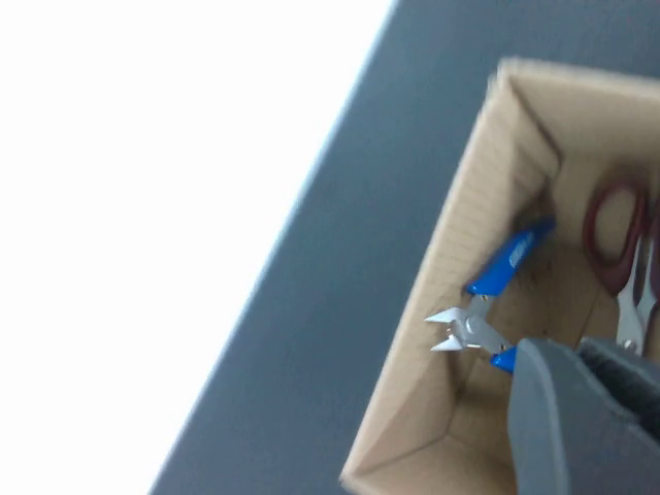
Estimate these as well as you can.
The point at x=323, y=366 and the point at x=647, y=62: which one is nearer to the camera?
The point at x=647, y=62 is nearer the lens.
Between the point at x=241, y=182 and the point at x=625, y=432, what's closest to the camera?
It looks like the point at x=625, y=432 is nearer.
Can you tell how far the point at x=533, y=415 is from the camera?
Around 3.4 inches.
